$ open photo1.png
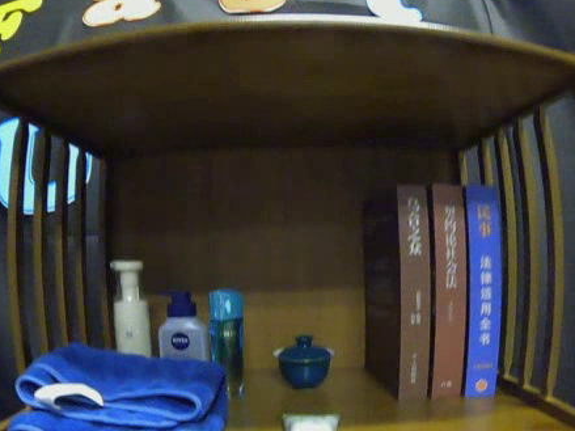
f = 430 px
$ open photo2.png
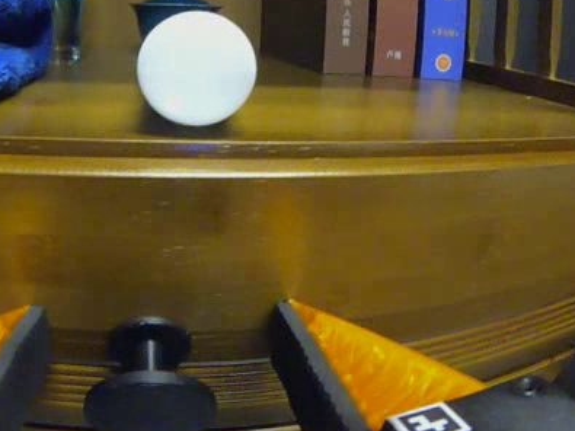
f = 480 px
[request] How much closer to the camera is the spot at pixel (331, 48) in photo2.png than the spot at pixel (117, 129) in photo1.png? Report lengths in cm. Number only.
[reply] 18.7
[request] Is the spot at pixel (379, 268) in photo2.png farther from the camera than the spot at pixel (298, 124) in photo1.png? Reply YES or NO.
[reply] NO
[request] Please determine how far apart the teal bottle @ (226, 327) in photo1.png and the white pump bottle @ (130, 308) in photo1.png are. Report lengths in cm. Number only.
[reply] 12.1
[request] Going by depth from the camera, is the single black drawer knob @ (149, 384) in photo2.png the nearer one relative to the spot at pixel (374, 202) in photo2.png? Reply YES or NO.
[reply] YES
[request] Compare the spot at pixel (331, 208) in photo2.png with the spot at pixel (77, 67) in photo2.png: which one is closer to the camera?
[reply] spot at pixel (331, 208) in photo2.png
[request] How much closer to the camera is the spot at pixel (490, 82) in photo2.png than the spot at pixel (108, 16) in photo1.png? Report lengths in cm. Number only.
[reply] 79.6
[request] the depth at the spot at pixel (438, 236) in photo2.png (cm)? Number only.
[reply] 15.8
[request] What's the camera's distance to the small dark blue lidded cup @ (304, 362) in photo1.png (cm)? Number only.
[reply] 46.3
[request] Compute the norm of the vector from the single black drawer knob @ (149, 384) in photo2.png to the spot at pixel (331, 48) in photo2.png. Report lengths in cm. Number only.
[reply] 27.0
